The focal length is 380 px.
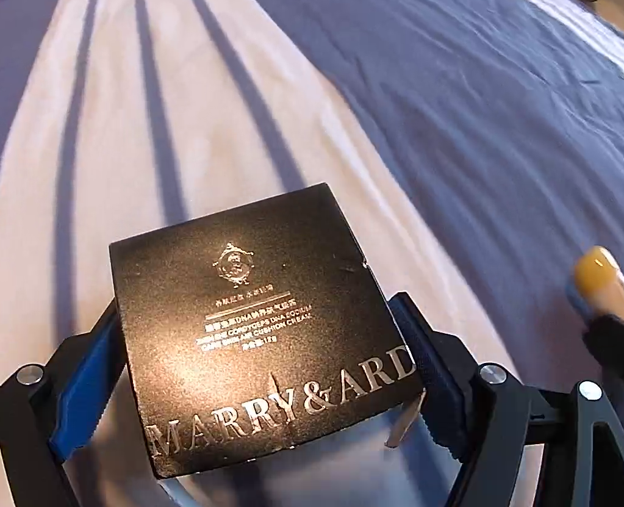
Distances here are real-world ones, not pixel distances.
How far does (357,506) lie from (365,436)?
2.4 cm

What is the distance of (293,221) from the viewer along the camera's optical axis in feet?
0.36

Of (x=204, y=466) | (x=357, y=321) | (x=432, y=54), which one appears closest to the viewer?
(x=204, y=466)

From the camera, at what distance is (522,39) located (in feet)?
0.99

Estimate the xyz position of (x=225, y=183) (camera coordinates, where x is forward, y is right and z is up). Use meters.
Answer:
(0.160, -0.038, 0.030)

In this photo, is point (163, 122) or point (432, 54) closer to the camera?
point (163, 122)

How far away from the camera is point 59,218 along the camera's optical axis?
0.14 metres

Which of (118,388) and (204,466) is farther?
(118,388)

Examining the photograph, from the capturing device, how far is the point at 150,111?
18.4cm

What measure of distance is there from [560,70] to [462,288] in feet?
0.97

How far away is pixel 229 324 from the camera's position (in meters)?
0.09

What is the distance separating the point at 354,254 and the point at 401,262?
0.156 feet

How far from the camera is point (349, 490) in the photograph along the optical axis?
0.333ft

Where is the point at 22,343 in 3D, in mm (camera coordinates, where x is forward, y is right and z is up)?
(112, -110, -40)

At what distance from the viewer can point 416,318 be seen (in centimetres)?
10.1

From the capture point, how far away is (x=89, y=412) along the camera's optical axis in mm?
73

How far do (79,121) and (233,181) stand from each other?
0.11 meters

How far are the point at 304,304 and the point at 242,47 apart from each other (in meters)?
0.20

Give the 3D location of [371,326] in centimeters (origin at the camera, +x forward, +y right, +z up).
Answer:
(9.5, 1.5, -1.9)

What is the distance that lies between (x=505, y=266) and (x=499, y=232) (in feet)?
0.06

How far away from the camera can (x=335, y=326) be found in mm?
94

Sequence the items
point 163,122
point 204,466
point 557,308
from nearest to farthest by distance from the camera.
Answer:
1. point 204,466
2. point 557,308
3. point 163,122
